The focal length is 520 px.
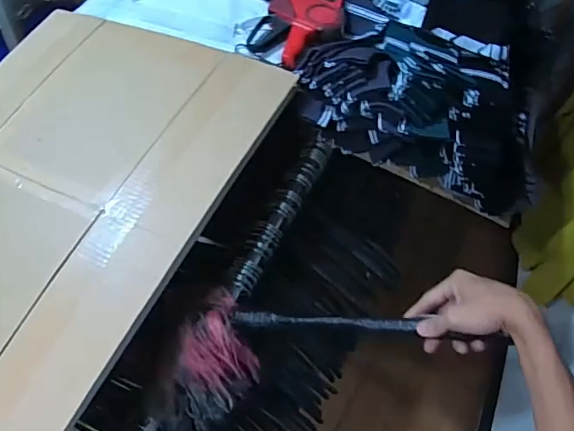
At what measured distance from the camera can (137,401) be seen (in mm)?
641

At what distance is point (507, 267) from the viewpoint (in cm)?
253.1

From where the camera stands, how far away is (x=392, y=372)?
1.612m

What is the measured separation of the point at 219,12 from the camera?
2.983 feet

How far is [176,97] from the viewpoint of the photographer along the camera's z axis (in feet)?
2.564

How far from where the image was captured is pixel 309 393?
0.897m

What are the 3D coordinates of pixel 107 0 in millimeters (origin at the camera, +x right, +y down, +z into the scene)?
(-331, -444, 939)

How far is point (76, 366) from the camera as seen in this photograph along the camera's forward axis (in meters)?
0.545

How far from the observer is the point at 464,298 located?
0.556m

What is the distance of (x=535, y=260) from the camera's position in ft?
4.335
